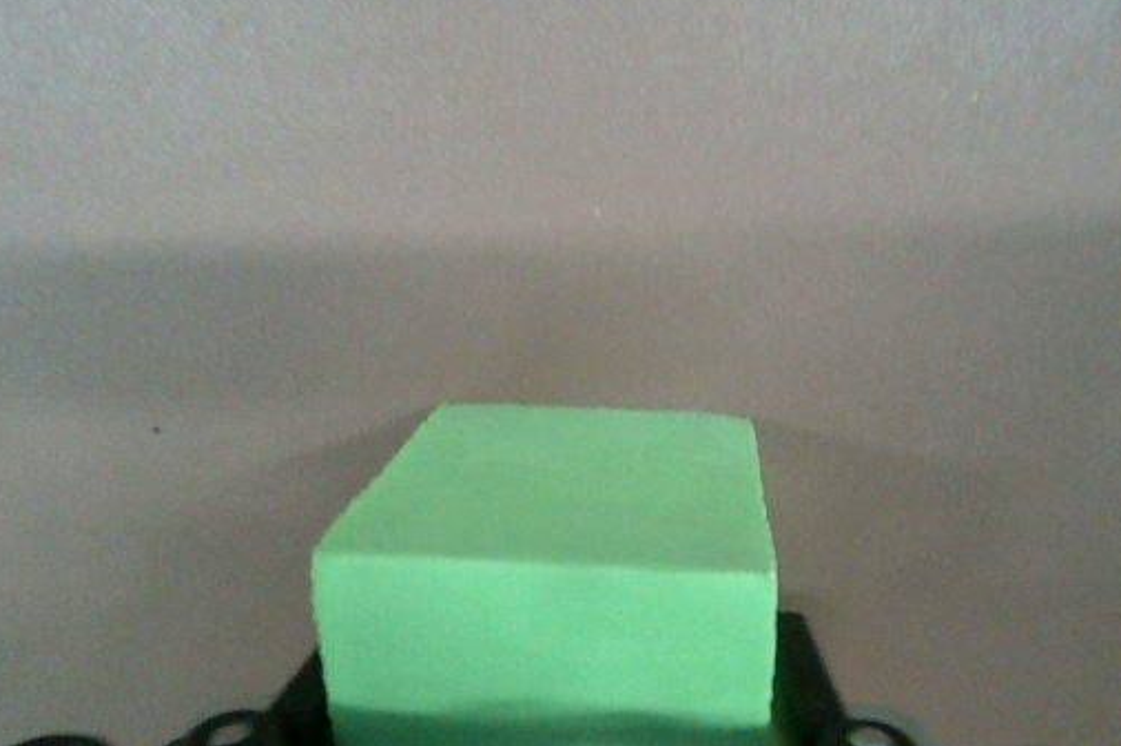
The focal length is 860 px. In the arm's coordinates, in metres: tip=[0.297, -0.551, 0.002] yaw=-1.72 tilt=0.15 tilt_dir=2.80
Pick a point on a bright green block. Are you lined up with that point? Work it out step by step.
Bright green block: at (548, 583)
Going straight down, the gripper lands at: (575, 672)
Error right in the image ≈ 0.002 m
Error up in the image ≈ 0.045 m
Image right, in the arm's axes = (cos(yaw), sin(yaw)) = (cos(-1.72), sin(-1.72)) = (-0.149, -0.989)
Image up, in the arm's axes = (-sin(yaw), cos(yaw)) = (0.989, -0.149)
Move = error right × image right + error up × image up = 0.002 × (-0.149, -0.989) + 0.045 × (0.989, -0.149) = (0.044, -0.009) m
Goal = tip + move = (0.297, -0.551) + (0.044, -0.009) = (0.341, -0.560) m
Distance to move = √(0.044² + (-0.009)²) = 0.045 m
Lined up (within 0.02 m)? 0.045 ≥ 0.02, so no
